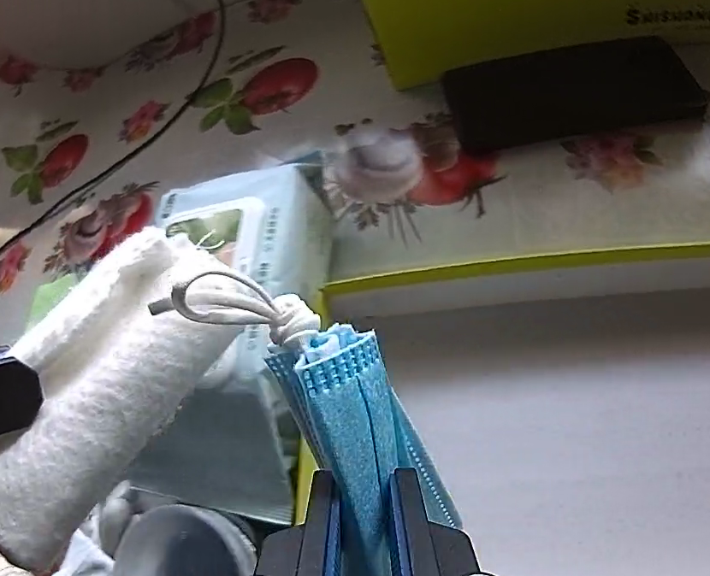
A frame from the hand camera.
Of the pair pixel column 553, row 326 and pixel column 466, row 185, the one farther out is pixel column 466, row 185.
Of the pair pixel column 245, row 59 and pixel column 87, row 573, the one farther out is pixel column 245, row 59.
Of the pair pixel column 541, row 449 and pixel column 278, row 8, the one farther out is pixel column 278, row 8.
Along the camera's viewing axis, pixel column 26, row 170 is 48.0 cm out.
